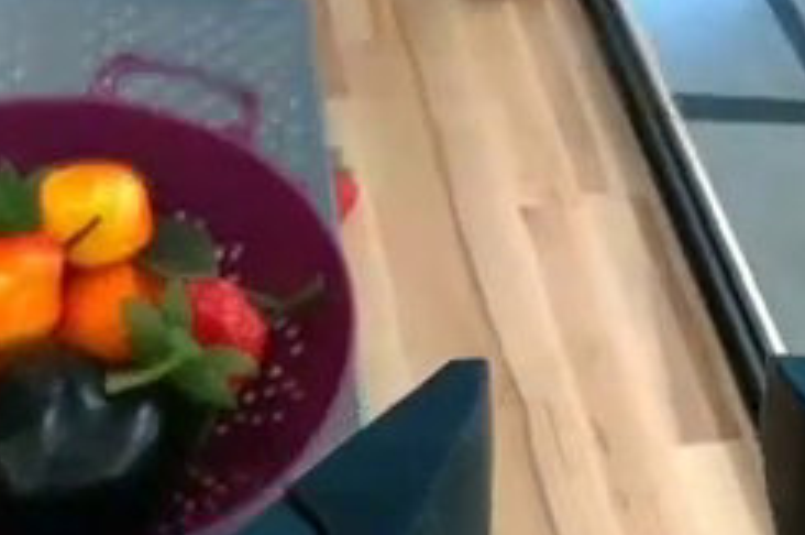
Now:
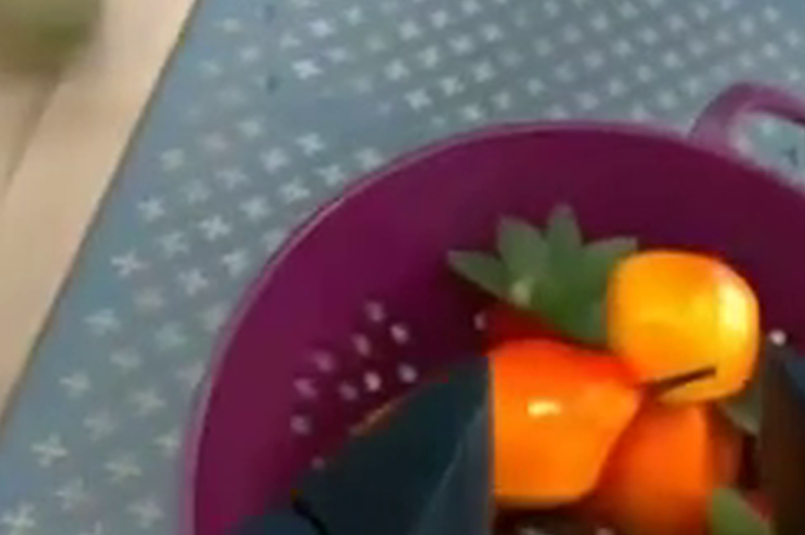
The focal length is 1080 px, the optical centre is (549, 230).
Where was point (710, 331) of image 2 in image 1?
[110, 205]
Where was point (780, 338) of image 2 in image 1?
[182, 214]
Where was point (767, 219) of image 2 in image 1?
[158, 140]
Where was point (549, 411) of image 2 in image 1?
[4, 282]
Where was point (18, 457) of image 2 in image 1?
out of view
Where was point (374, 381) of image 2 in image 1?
out of view
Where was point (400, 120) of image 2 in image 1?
out of view
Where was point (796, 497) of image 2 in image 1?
on the gripper
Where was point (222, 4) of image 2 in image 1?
out of view
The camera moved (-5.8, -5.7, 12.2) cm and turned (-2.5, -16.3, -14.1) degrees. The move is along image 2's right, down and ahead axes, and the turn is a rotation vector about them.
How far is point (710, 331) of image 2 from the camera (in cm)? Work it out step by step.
In image 1: (110, 205)
Lens distortion: small
With the camera's turn undone = (110, 205) rotated by (2.5, 16.3, 14.1) degrees = (458, 98)
Shift in x = 458 − 710 = -252 px
Pixels from centre = 458 − 549 = -91 px
Depth = (focal length × move right − pixels from centre × move ahead) / shift = (1080 × (-5.8) − (-91) × 12.2) / (-252) = (-6264 − (-1110.2)) / (-252) = -5153.8 / (-252) = 20.5 cm
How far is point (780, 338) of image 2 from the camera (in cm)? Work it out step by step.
In image 1: (182, 214)
Lens distortion: small
With the camera's turn undone = (182, 214) rotated by (2.5, 16.3, 14.1) degrees = (519, 121)
Shift in x = 519 − 780 = -261 px
Pixels from centre = 519 − 549 = -30 px
Depth = (focal length × move right − pixels from centre × move ahead) / shift = (1080 × (-5.8) − (-30) × 12.2) / (-261) = (-6264 − (-366)) / (-261) = -5898 / (-261) = 22.6 cm
